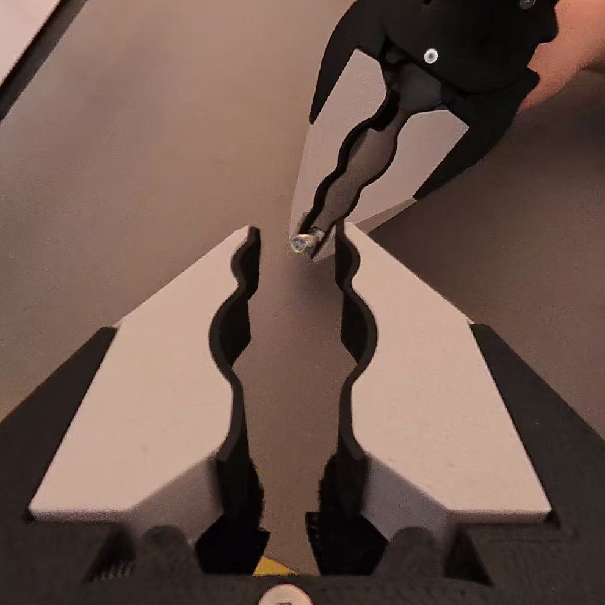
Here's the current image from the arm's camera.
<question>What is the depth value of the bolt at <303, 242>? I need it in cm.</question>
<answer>26.1</answer>
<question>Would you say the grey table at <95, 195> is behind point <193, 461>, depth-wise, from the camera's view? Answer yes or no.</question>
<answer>Yes.</answer>
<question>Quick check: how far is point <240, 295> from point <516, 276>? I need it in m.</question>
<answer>0.256</answer>
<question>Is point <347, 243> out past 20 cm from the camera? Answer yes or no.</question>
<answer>No.</answer>
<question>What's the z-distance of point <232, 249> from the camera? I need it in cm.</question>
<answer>11.8</answer>
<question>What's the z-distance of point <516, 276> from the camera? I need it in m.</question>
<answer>0.312</answer>
